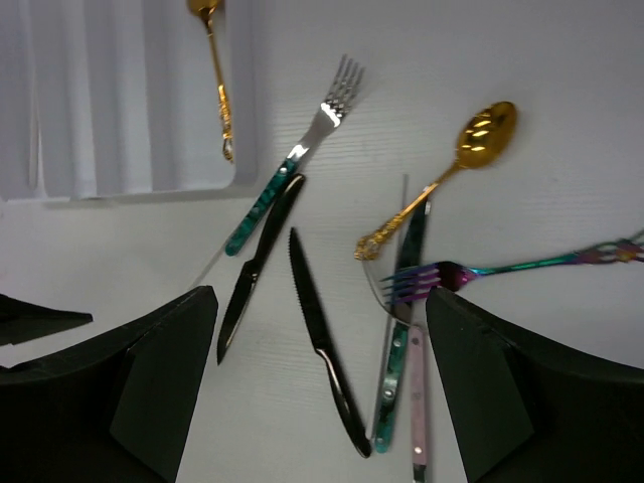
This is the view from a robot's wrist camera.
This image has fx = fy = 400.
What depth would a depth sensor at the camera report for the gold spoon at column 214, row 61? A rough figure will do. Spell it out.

Three hundred seventy-eight millimetres

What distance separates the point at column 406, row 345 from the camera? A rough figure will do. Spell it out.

Three hundred thirty-three millimetres

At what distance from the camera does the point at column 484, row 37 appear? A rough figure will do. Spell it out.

Two hundred ninety-three millimetres

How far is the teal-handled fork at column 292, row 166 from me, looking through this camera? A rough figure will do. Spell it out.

Three hundred fifty-four millimetres

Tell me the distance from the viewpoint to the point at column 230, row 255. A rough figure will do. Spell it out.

Three hundred ninety-four millimetres

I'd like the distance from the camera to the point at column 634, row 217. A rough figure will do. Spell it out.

Two hundred sixty-five millimetres

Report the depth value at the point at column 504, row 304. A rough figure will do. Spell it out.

Three hundred two millimetres

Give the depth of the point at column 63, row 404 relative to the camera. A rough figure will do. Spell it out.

Sixty-four millimetres

